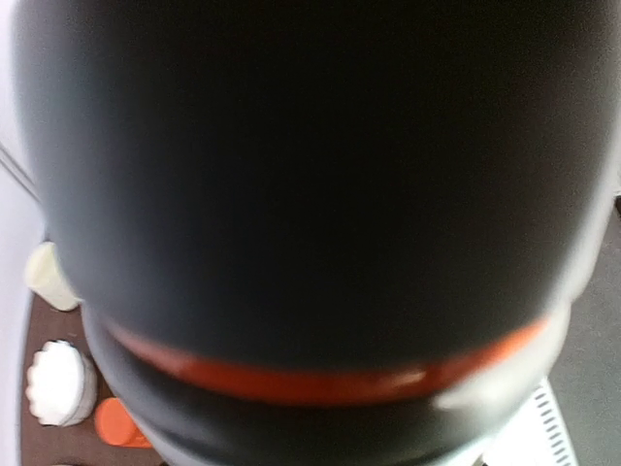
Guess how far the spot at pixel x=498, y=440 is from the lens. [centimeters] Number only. 28.8
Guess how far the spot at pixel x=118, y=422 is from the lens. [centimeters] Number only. 25.3
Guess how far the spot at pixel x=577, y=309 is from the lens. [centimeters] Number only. 34.9
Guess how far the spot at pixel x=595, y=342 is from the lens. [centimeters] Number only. 31.9
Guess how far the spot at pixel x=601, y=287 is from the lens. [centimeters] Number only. 35.6
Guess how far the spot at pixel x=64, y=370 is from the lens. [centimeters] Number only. 38.3
